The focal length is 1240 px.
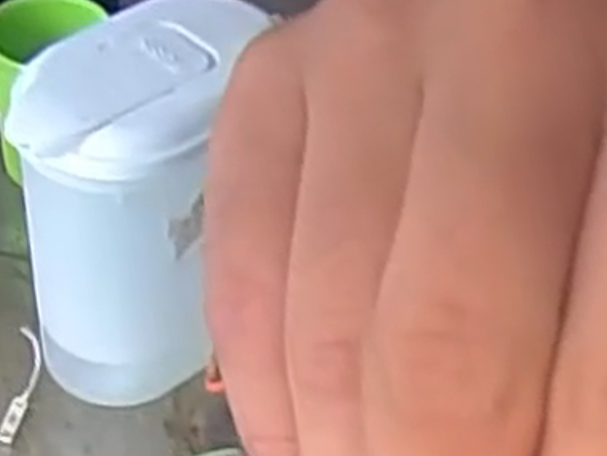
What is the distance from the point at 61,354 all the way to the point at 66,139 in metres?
0.155

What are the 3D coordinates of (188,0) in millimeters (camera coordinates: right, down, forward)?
(-56, -109, 613)

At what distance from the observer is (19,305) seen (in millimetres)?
709

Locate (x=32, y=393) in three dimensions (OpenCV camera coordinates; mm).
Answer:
(-147, 89, 661)

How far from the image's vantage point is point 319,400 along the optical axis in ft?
0.505

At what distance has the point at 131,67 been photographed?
57.0 centimetres

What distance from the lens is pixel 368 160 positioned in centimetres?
15.5

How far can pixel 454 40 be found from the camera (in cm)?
15.0

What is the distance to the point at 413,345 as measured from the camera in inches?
5.44

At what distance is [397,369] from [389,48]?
41 millimetres

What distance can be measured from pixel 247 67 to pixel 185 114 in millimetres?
376

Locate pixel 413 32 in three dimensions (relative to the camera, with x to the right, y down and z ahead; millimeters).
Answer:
(13, -23, 155)

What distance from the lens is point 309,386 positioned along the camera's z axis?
15.4 centimetres

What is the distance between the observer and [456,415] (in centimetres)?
13.7

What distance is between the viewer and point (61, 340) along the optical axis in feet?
2.084

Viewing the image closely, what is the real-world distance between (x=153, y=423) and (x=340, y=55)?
518 mm

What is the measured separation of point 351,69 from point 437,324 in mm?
38
